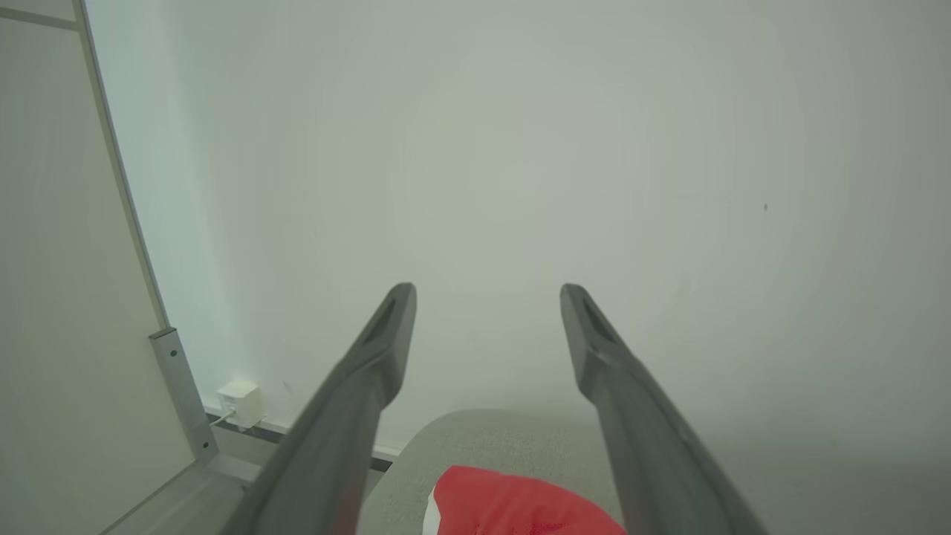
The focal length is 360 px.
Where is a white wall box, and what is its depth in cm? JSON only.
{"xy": [238, 404], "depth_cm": 81.1}
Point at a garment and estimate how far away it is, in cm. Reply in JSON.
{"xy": [521, 508], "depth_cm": 27.0}
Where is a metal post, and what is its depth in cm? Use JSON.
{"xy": [182, 394], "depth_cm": 75.8}
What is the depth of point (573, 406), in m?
0.591
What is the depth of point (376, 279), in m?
0.650
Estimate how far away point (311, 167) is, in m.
0.633
